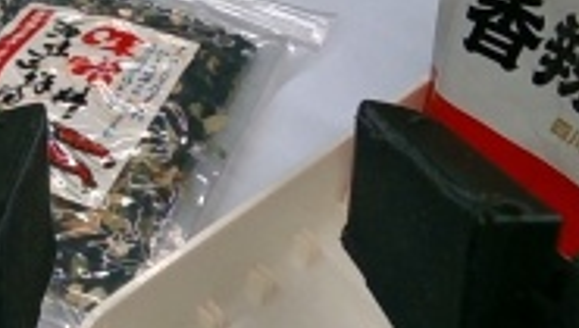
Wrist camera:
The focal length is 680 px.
Is distance camera to the spot at 61,70 smaller than 63 cm? (yes/no) -> Yes
Out of the spot at 10,326 and the spot at 292,132, which one is the farther away? -> spot at 292,132
Is it more than 10 cm from the camera to the spot at 151,182? (yes/no) -> Yes
For this image, is the spot at 148,238 less than 10 cm away from the camera? (yes/no) -> No
how far away is the spot at 4,35 from the camera in this shot
Answer in centimeters. No need to be exact. Just the number. -> 33
does the spot at 270,89 exceed 10 cm in distance from the camera
(yes/no) -> Yes
What's the 3D distance the spot at 4,35 to the spot at 151,182? Answer in centimeters. No need to be exact. Just the number. -> 12
